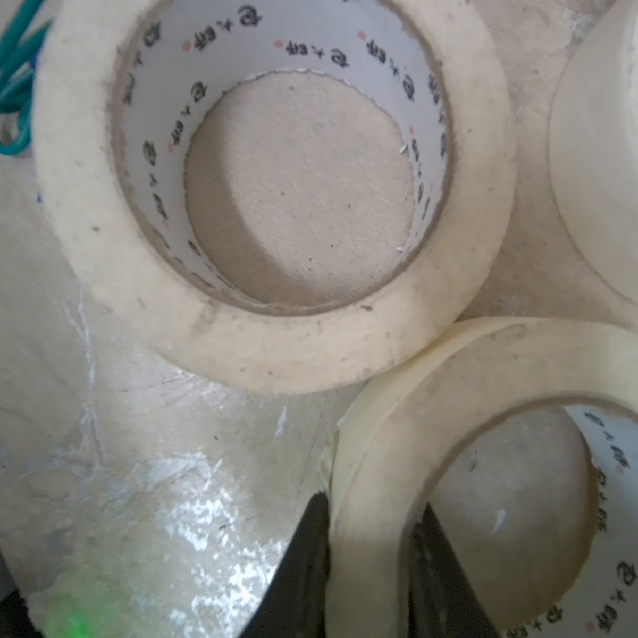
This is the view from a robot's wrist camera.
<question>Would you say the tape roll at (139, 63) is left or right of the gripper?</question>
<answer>Going by the photo, left.</answer>
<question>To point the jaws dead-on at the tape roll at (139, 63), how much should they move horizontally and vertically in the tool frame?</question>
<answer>You'd move 5.5 cm to the left and 9.9 cm up.</answer>
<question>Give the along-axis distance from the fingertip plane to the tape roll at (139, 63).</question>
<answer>3.9 cm in the pointing direction.</answer>
